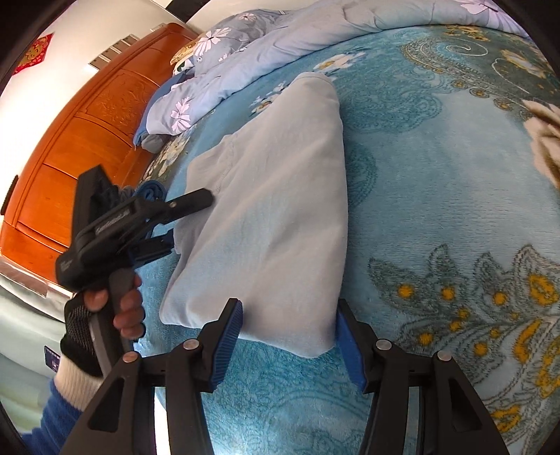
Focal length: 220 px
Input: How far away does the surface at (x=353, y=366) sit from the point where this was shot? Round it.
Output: 8 centimetres
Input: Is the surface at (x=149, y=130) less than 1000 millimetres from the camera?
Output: Yes
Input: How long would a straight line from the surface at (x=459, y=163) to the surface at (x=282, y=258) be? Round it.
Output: 14 centimetres
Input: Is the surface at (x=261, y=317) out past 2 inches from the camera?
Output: Yes
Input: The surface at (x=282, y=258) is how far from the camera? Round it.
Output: 13 centimetres
